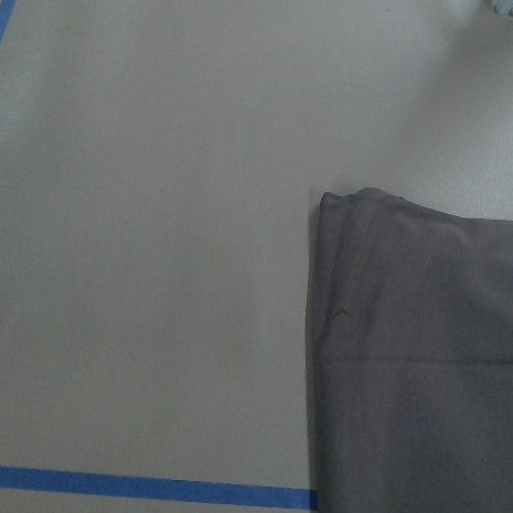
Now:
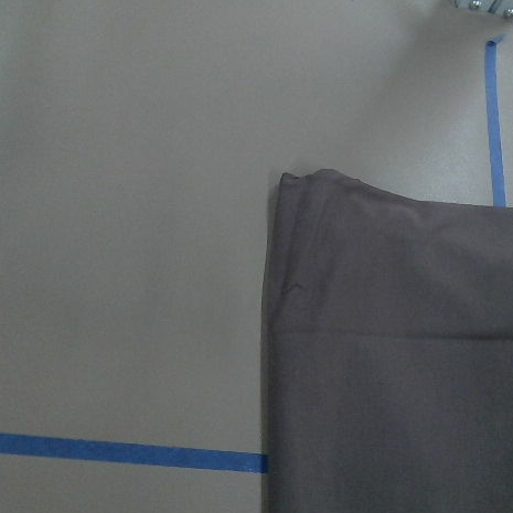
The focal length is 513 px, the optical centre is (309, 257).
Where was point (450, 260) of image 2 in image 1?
[501, 281]
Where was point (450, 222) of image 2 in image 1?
[499, 240]
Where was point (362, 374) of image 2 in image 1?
[413, 404]
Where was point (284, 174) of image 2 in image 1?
[325, 194]
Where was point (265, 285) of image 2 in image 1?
[309, 310]
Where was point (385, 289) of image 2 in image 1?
[434, 313]
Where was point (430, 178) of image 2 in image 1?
[477, 194]
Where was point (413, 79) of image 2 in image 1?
[454, 91]
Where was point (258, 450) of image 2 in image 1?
[306, 485]
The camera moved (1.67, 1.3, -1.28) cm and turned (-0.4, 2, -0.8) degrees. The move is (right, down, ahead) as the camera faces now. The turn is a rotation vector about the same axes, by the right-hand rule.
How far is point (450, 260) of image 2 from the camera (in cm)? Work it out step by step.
Same point in image 1: (501, 281)
Lens distortion: small
Without the rotation = (501, 281) rotated by (0.4, -2, 0.8) degrees = (480, 280)
Parallax in x = 480 - 450 = 30 px
Pixels from centre = 480 - 309 = 171 px
Depth = (focal length * move right - pixels from centre * move ahead) / parallax = (513 * 1.67 - 171 * (-1.28)) / 30 = (856.71 - (-218.88)) / 30 = 1075.59 / 30 = 35.9 cm
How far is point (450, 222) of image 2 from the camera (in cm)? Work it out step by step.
Same point in image 1: (499, 240)
Lens distortion: small
Without the rotation = (499, 240) rotated by (0.4, -2, 0.8) degrees = (479, 239)
Parallax in x = 479 - 450 = 29 px
Pixels from centre = 479 - 309 = 170 px
Depth = (focal length * move right - pixels from centre * move ahead) / parallax = (513 * 1.67 - 170 * (-1.28)) / 29 = (856.71 - (-217.6)) / 29 = 1074.31 / 29 = 37.0 cm
